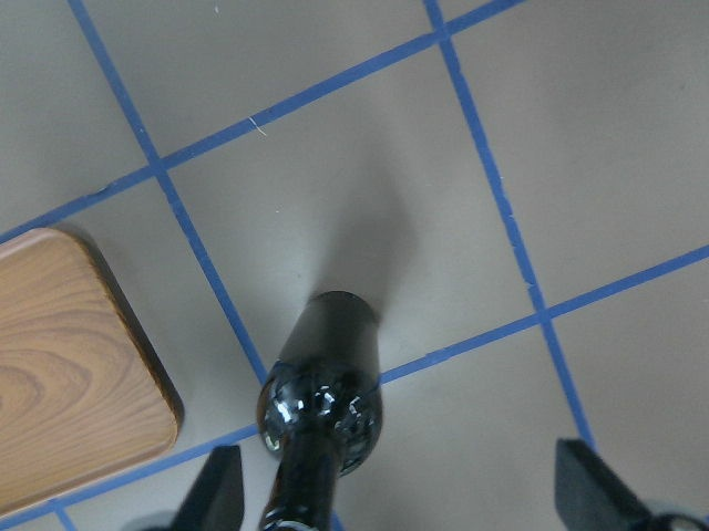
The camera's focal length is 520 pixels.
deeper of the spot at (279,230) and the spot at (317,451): the spot at (279,230)
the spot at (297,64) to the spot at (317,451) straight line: 28 cm
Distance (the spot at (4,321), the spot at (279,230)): 26 cm
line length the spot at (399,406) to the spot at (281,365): 19 cm
